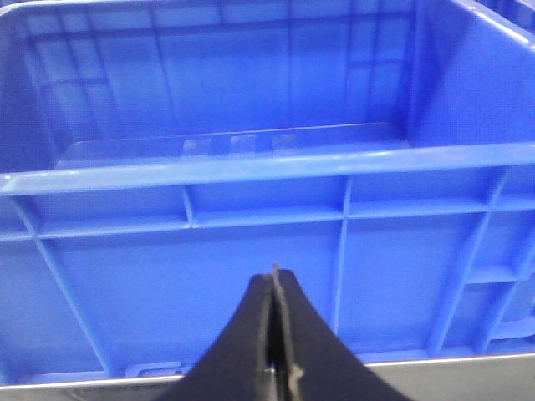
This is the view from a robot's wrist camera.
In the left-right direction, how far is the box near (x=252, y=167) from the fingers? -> Maybe 0.3 in to the left.
